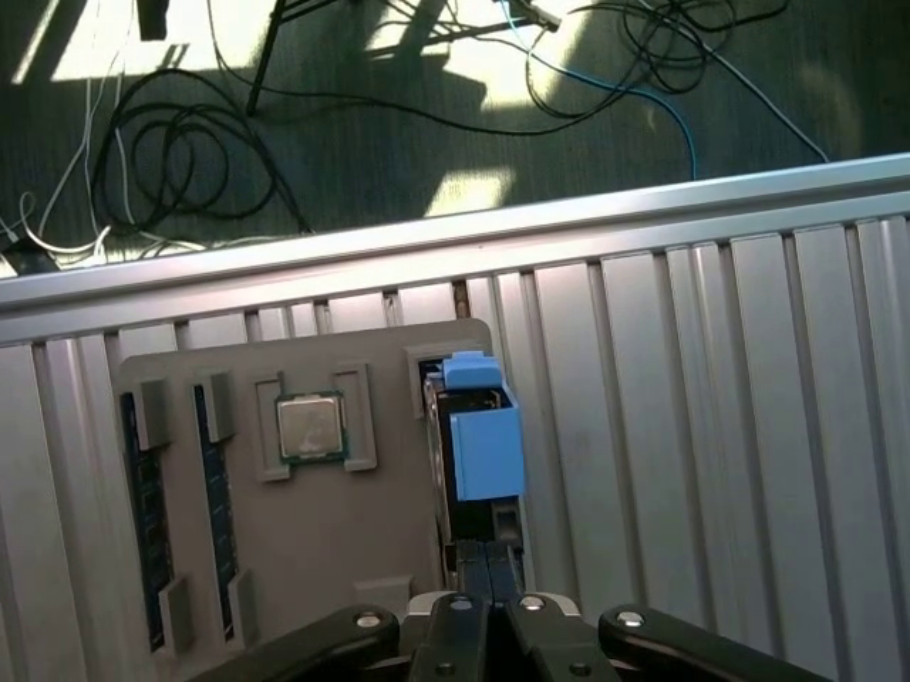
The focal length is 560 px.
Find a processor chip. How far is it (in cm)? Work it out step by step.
Location: (310, 425)
Endpoints: (307, 396), (315, 459)
Span in the image = sqrt((315 - 307)^2 + (459 - 396)^2) = 64 px
Real span: about 3.5 cm
Distance from the camera = focal length * real span / span in the image = 560 * 3.5 / 64 = 30.6 cm
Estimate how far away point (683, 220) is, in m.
0.333
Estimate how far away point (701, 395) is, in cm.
33.4
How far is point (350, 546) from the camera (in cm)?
31.7
